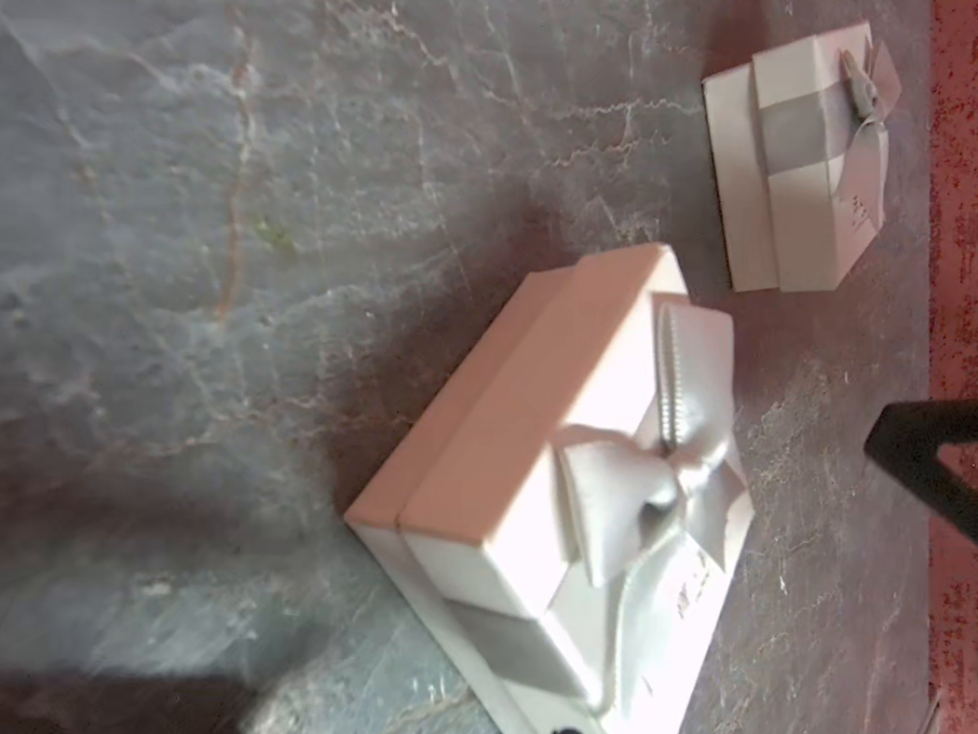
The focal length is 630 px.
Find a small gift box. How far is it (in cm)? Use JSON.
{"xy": [796, 112], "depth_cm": 20.2}
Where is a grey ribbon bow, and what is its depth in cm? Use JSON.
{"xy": [641, 496], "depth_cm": 10.2}
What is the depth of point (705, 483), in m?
0.119
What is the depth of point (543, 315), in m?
0.126
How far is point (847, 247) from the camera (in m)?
0.218
